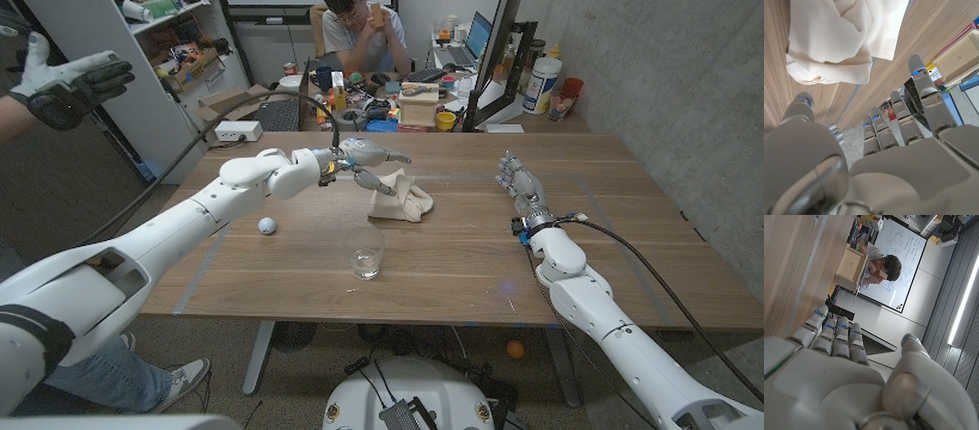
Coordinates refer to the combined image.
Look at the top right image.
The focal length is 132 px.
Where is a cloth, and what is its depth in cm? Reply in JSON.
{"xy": [843, 41], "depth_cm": 15.9}
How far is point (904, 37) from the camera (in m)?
0.298
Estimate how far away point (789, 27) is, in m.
0.179
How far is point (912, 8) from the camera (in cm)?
23.3
